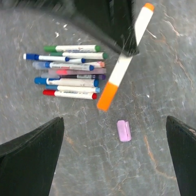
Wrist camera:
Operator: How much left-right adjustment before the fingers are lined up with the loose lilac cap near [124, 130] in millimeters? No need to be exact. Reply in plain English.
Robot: From here, 17 mm to the right.
